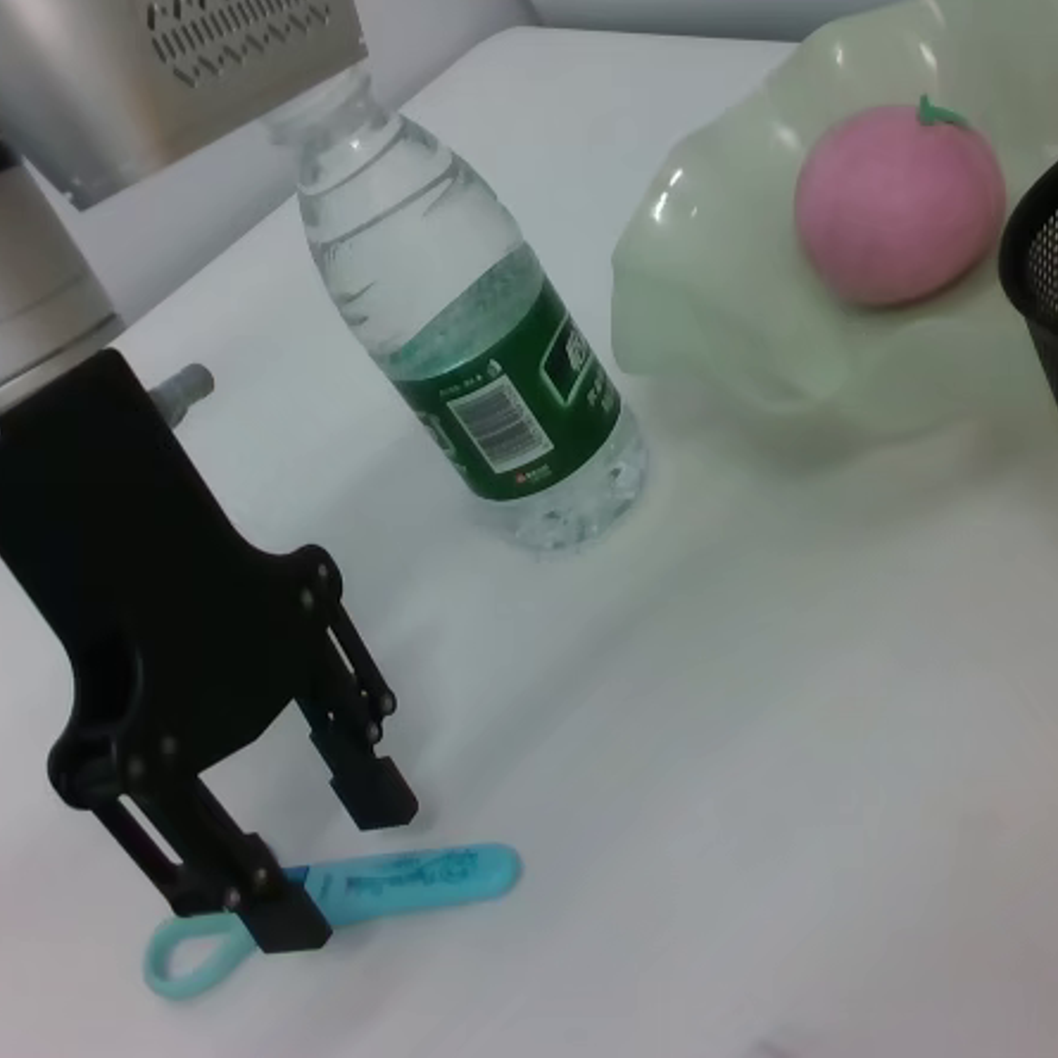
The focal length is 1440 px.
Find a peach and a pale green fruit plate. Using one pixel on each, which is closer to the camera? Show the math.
Peach: at (902, 205), depth ≈ 44.2 cm
Pale green fruit plate: at (738, 319), depth ≈ 49.0 cm
Comparison: 44.2 < 49.0
Answer: peach
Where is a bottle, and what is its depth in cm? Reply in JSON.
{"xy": [476, 338], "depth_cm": 42.4}
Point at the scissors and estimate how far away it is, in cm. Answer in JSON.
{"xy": [400, 876], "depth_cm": 39.2}
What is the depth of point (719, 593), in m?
0.423
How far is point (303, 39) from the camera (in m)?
0.319
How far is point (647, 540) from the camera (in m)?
0.457
